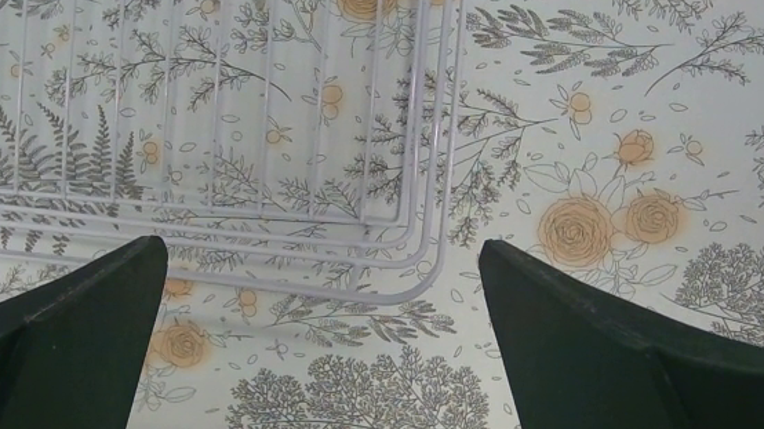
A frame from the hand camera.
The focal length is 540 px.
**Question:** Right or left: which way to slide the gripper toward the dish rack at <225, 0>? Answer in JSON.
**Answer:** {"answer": "left"}

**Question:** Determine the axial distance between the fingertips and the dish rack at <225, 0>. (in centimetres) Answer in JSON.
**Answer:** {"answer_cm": 21.4}

